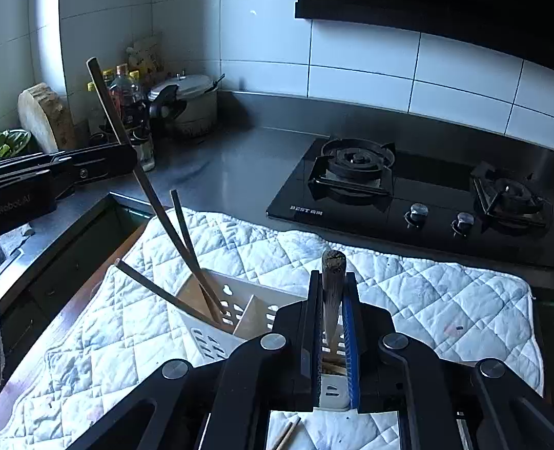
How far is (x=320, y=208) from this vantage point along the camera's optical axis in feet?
2.25

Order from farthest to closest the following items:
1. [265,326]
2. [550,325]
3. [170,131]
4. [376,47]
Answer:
[170,131]
[376,47]
[550,325]
[265,326]

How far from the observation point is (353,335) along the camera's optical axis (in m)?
0.08

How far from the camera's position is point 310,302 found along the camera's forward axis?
0.10 meters

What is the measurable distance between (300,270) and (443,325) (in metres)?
0.24

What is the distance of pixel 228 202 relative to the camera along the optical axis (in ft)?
2.34

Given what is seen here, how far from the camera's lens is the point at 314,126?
0.99 meters

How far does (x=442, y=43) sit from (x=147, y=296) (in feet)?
3.12

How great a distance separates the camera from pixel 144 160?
841 millimetres

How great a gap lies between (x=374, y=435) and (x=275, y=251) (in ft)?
1.13

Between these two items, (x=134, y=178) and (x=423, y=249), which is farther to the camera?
(x=134, y=178)

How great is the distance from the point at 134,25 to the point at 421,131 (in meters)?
1.08

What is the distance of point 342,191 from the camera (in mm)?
737

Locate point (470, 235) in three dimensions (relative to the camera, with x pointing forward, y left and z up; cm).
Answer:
(59.5, -41.6, -2.9)

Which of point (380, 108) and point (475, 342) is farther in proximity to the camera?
point (380, 108)

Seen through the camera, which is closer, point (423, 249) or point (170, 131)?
point (423, 249)

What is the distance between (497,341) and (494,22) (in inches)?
30.35

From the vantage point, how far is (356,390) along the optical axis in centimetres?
6.9

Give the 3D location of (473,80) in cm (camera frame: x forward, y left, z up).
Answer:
(72.0, -56.5, 42.4)

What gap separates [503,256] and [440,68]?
56.9 cm

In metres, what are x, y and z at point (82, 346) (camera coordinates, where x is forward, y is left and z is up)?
(0.396, 0.309, -0.190)

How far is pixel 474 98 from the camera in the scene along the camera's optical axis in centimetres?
75.1

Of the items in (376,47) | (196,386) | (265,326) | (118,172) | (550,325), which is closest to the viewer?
(196,386)
